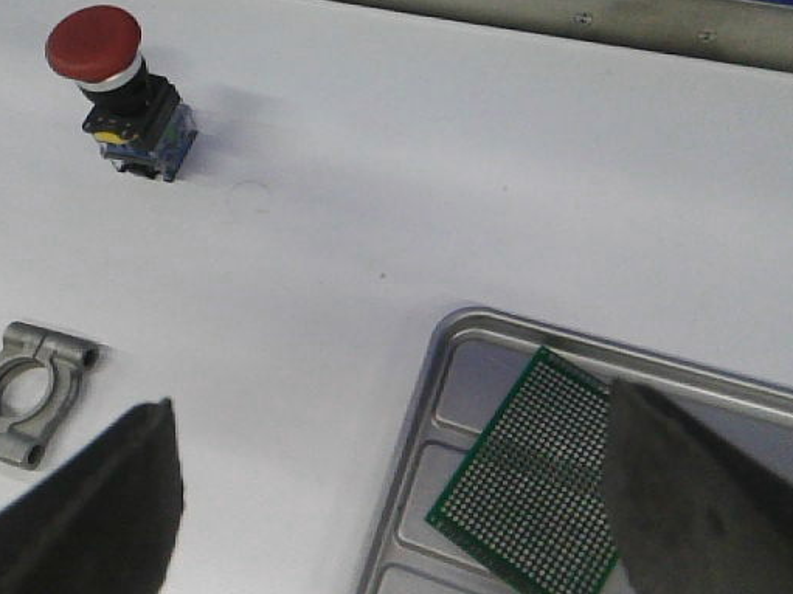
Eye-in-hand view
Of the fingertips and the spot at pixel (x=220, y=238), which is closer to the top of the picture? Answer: the spot at pixel (x=220, y=238)
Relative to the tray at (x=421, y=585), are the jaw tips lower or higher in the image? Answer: higher
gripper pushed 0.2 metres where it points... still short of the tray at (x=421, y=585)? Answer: no
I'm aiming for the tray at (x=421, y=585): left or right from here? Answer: right
